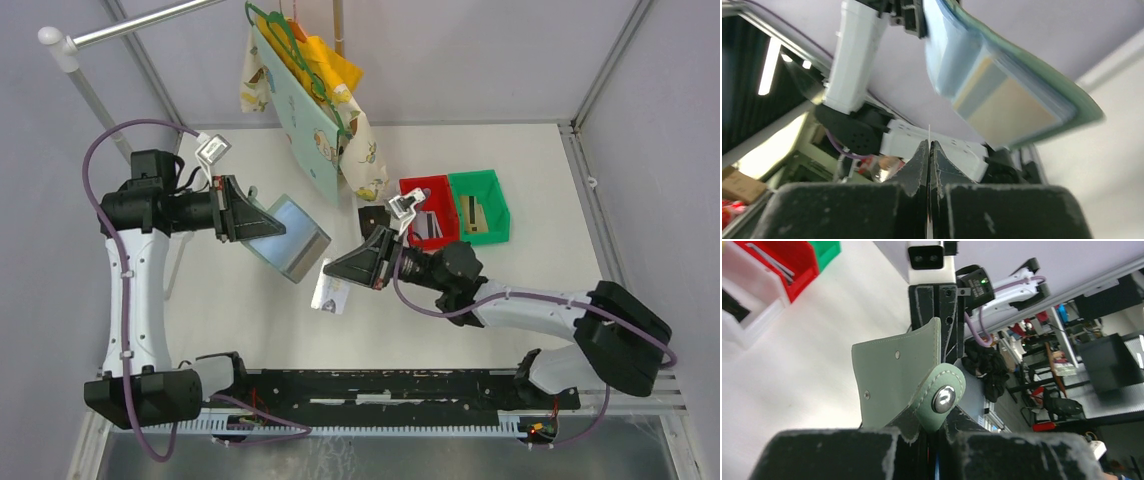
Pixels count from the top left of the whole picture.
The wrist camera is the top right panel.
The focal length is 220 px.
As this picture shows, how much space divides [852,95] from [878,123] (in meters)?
0.064

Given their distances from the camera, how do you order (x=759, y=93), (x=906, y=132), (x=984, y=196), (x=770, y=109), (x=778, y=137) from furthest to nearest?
(x=778, y=137) > (x=770, y=109) > (x=759, y=93) > (x=906, y=132) > (x=984, y=196)

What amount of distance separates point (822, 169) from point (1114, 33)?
234.94 inches

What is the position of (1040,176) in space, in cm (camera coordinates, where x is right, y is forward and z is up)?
(23.3, 46.1, -12.1)

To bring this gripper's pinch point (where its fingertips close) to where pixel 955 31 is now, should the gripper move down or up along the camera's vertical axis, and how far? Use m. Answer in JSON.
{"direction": "up", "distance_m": 0.072}

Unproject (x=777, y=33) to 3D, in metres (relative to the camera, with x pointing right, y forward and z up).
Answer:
(-0.490, 0.678, 0.276)

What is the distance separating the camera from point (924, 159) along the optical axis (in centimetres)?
10.5

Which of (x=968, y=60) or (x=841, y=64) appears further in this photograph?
(x=841, y=64)

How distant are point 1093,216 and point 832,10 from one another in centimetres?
78.5

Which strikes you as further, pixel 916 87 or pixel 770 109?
pixel 770 109

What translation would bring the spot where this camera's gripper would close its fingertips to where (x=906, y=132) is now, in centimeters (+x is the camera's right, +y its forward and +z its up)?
(-4.3, 23.8, -0.6)

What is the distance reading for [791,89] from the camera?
382.2cm

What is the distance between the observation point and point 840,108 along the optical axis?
36.5 cm

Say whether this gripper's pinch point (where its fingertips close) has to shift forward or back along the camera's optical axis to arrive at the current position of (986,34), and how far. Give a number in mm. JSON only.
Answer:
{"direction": "back", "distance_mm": 22}

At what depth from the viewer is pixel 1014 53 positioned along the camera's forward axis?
126 millimetres

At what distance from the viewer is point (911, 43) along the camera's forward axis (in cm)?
62.8

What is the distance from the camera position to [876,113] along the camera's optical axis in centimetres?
40.6

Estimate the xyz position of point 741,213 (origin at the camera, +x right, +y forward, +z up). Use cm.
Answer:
(-239.4, 268.9, -117.7)

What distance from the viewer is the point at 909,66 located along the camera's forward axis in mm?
669

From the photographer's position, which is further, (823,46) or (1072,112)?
(823,46)

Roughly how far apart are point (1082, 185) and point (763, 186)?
3668mm

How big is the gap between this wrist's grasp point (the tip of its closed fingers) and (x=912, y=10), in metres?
0.142

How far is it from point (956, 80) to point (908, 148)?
0.252 m

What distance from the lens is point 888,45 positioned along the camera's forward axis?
644 mm

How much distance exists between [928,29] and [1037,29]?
0.503 metres

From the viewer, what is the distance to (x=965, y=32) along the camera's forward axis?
130mm

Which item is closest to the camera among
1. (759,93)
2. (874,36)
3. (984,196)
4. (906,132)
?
(984,196)
